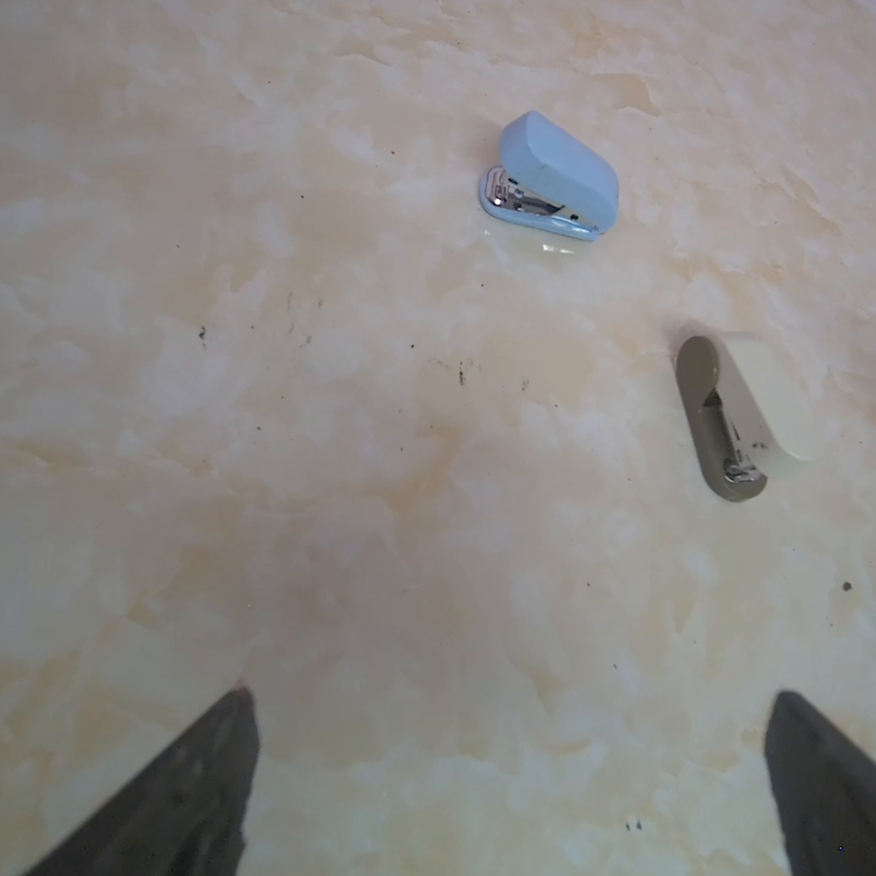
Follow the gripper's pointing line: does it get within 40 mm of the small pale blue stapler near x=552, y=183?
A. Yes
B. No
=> B. No
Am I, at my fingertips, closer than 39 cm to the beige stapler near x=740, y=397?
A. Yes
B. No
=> A. Yes
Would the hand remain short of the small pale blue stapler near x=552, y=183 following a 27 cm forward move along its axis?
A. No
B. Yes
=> A. No
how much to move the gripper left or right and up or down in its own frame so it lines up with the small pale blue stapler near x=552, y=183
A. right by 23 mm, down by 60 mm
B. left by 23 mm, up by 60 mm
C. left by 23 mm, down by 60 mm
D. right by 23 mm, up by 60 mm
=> D. right by 23 mm, up by 60 mm
